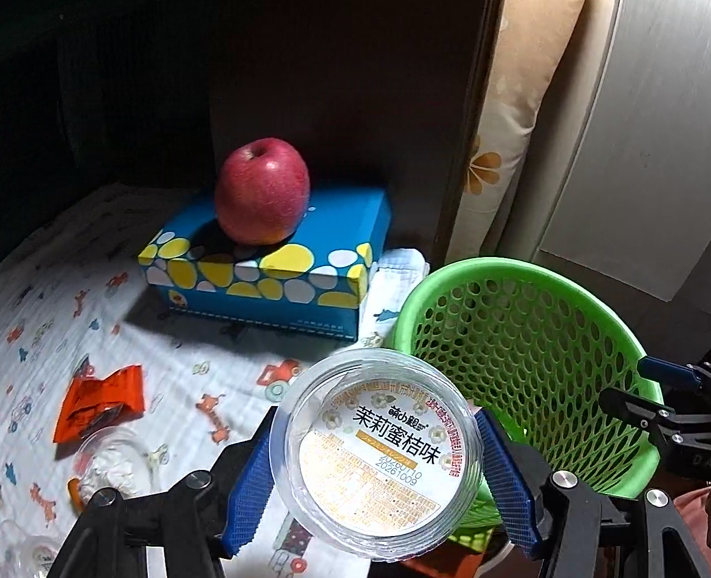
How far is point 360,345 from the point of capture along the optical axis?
1.050 ft

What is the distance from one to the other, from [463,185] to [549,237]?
314mm

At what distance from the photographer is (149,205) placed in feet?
1.775

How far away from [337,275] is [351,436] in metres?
0.162

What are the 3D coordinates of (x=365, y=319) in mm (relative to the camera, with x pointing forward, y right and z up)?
(343, 9, -30)

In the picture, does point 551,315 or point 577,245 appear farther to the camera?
point 577,245

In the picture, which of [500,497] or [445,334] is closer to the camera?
[500,497]

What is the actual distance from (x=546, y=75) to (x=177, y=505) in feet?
2.287

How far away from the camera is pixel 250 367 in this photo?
0.984 ft

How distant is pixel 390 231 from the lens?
0.409m

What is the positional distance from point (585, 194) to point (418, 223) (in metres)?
0.361

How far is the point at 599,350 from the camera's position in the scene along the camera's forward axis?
0.312 meters

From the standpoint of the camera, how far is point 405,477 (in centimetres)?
10.0

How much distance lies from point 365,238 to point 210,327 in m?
0.185

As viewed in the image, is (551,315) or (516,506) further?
(551,315)

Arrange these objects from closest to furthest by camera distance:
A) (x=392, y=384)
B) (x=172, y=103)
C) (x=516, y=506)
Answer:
1. (x=516, y=506)
2. (x=392, y=384)
3. (x=172, y=103)

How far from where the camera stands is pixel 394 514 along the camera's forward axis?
0.091m

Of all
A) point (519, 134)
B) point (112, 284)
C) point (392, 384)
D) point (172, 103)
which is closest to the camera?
point (392, 384)

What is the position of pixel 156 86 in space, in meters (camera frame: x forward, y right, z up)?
(0.482, -0.372, 0.385)

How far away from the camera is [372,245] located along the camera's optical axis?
302 mm

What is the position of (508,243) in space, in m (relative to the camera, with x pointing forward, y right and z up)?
(0.809, 0.385, 0.121)

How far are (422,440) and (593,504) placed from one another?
0.206 feet

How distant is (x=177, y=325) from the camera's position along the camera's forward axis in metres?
0.338
